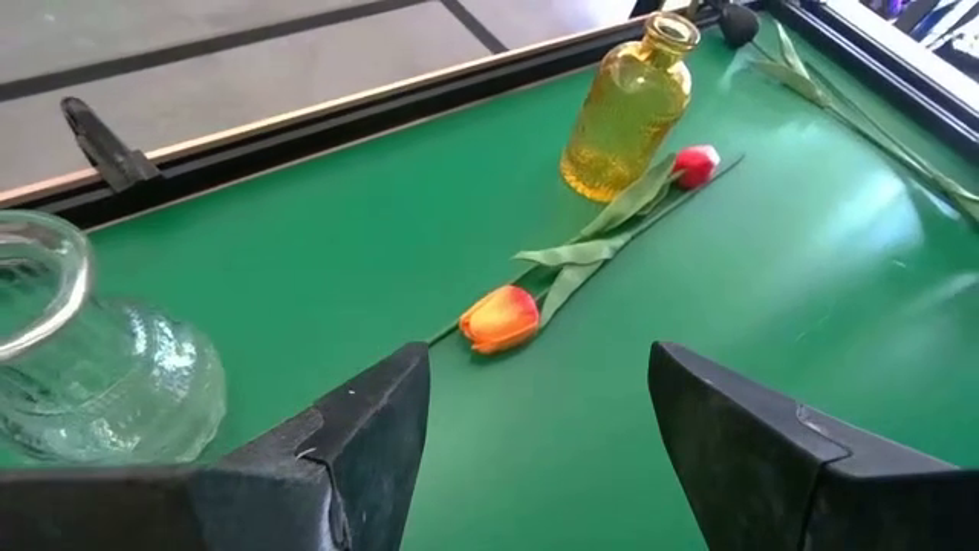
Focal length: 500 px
Looking at the image, the orange tulip at pixel (500, 319) is positioned relative to the red tulip at pixel (696, 163) in this vertical direction: down.
The red tulip at pixel (696, 163) is placed, relative to the orange tulip at pixel (500, 319), to the right in this shot.
